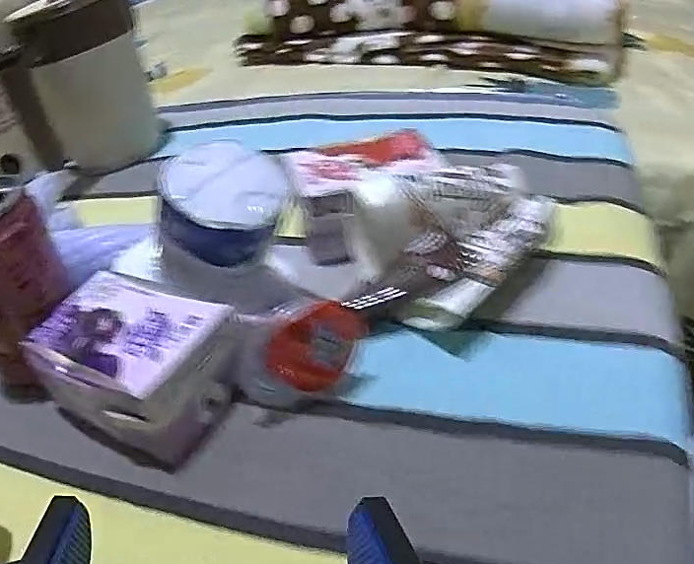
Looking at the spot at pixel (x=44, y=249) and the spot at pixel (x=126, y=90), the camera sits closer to the spot at pixel (x=44, y=249).
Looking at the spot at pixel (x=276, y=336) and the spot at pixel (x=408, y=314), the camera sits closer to the spot at pixel (x=276, y=336).
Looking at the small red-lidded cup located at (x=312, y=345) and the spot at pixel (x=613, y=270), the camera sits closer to the small red-lidded cup located at (x=312, y=345).
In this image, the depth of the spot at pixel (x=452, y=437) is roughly 197 mm.
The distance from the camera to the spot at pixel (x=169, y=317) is 207 mm.
